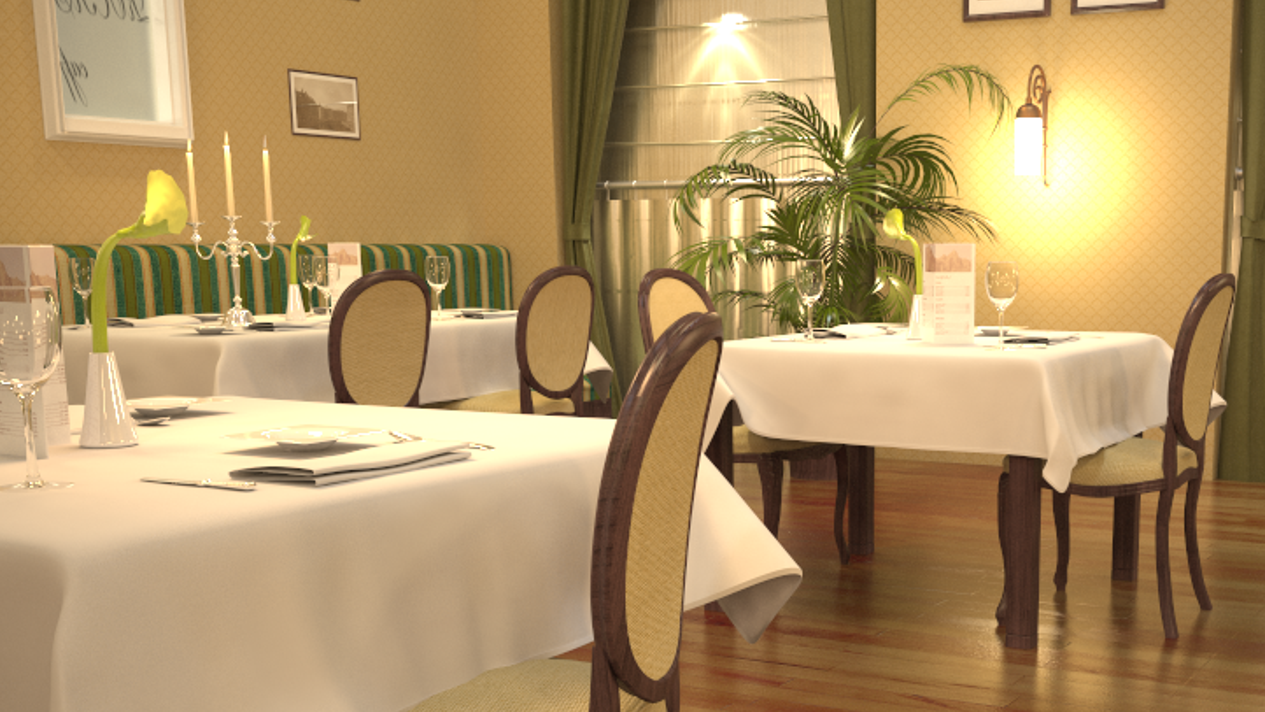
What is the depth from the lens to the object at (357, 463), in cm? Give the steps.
Edge pixels: (233, 477), (484, 449)
Real size parallel to the image plane ≈ 31.6 cm
Size in pixels = √((484 − 233)² + (477 − 449)²) = 253 px
Focal length ≈ 1550 px
Depth = focal length × real size ÷ size in pixels = 1550 × 31.6 ÷ 253 = 193.6 cm
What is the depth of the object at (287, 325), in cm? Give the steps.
Edge pixels: (251, 322), (328, 325)
Real size parallel to the image plane ≈ 25.1 cm
Size in pixels = √((328 − 251)² + (325 − 322)²) = 77 px
Depth = focal length × real size ÷ size in pixels = 1550 × 25.1 ÷ 77 = 505.3 cm
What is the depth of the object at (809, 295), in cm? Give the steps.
Edge pixels: (807, 259), (811, 340)
Real size parallel to the image plane ≈ 23.4 cm
Size in pixels = √((811 − 807)² + (340 − 259)²) = 81 px
Depth = focal length × real size ÷ size in pixels = 1550 × 23.4 ÷ 81 = 447.8 cm
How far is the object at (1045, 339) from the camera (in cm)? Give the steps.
Edge pixels: (1001, 338), (1080, 339)
Real size parallel to the image plane ≈ 22.4 cm
Size in pixels = √((1080 − 1001)² + (339 − 338)²) = 79 px
Depth = focal length × real size ÷ size in pixels = 1550 × 22.4 ÷ 79 = 439.5 cm
